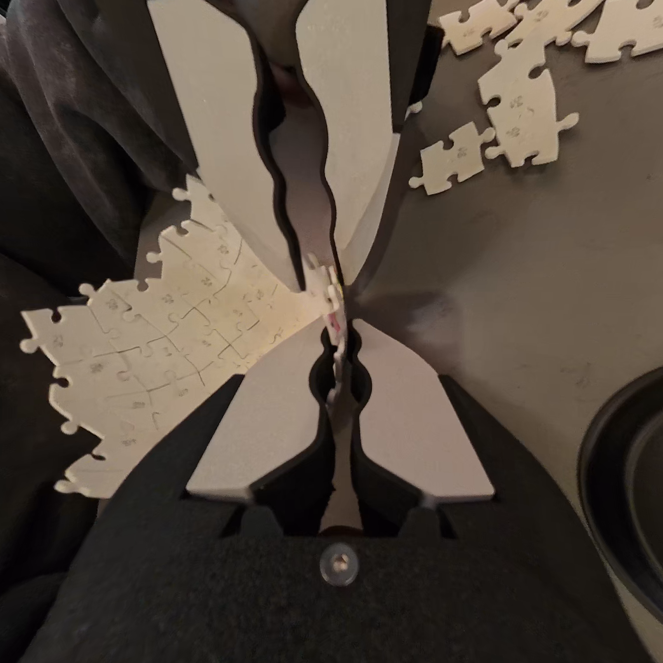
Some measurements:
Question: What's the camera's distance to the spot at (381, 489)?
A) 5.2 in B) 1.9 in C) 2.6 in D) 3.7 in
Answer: C) 2.6 in

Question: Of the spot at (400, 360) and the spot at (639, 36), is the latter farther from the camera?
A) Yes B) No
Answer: A) Yes

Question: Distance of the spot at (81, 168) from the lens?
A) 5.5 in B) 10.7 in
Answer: B) 10.7 in

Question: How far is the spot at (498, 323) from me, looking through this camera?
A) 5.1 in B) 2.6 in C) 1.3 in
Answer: A) 5.1 in

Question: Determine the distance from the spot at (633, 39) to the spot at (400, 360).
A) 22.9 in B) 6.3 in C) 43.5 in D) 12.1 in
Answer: B) 6.3 in

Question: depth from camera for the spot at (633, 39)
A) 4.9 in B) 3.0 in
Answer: A) 4.9 in

